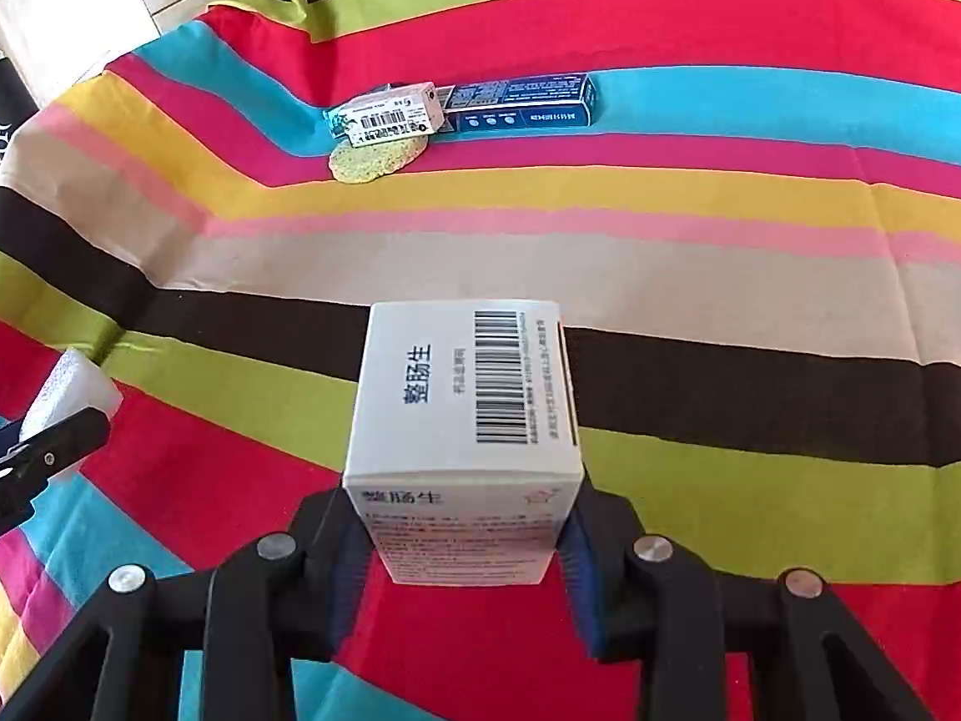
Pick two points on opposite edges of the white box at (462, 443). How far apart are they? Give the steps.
Real size ≈ 4.1 cm
Opposite edges: (349, 443), (578, 443)
Size in the image = 578 − 349 = 229 px
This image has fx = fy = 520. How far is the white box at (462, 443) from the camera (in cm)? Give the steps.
Distance = focal length × real size ÷ size in the image = 520 × 4.1 ÷ 229 = 9.3 cm
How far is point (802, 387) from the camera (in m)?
0.153
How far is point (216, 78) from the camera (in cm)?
36.7
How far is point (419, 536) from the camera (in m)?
0.101
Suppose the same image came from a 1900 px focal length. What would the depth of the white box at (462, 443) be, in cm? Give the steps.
Distance = focal length × real size ÷ size in the image = 1900 × 4.1 ÷ 229 = 34.0 cm
